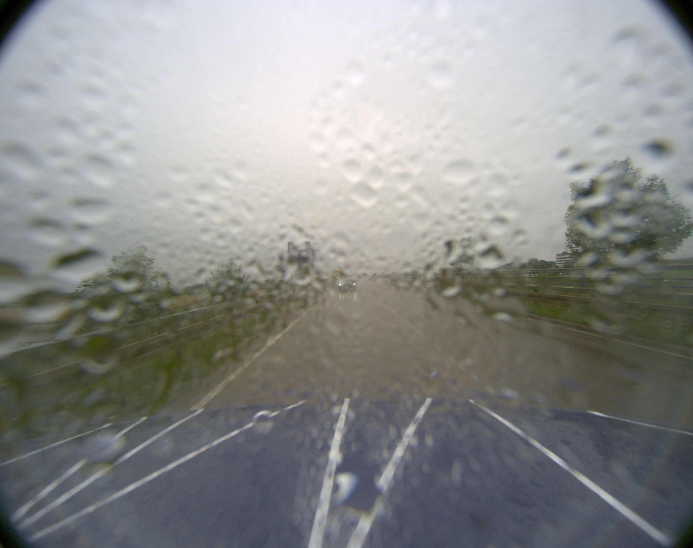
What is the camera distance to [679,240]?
10413 millimetres

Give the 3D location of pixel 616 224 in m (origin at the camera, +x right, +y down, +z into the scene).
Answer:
(12.86, -2.49, 11.64)

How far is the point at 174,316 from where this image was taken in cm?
958

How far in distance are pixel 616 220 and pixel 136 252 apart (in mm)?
21021

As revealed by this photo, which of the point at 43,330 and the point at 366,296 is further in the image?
the point at 43,330

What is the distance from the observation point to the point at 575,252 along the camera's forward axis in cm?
1323

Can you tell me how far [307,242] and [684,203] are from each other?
24.9 metres

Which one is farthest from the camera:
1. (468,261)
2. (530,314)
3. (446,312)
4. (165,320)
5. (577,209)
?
(468,261)

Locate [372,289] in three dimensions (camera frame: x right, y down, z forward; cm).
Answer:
(261, 135, 2543)

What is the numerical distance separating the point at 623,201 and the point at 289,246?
2447 centimetres

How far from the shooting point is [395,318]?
8942mm

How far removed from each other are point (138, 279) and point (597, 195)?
21202 millimetres

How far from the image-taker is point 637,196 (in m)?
11.5

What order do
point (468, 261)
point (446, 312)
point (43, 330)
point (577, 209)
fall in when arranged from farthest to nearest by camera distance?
point (43, 330), point (468, 261), point (577, 209), point (446, 312)

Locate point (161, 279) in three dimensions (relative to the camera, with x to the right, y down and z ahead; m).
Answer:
(-8.01, 0.13, 10.45)

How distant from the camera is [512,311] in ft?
28.6

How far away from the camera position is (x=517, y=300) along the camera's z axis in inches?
362

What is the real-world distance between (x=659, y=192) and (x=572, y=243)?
3.64m

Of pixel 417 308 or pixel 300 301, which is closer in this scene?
pixel 417 308

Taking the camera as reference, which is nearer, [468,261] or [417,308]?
[417,308]

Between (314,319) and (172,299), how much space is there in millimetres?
6990

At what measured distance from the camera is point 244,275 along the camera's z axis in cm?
2545

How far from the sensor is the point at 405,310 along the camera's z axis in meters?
10.9
